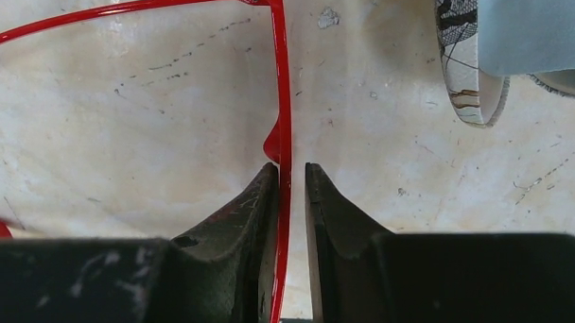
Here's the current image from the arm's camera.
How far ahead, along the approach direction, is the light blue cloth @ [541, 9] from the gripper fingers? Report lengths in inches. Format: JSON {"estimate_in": 1.3}
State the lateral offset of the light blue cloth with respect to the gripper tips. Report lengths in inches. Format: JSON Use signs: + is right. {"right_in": 3.5}
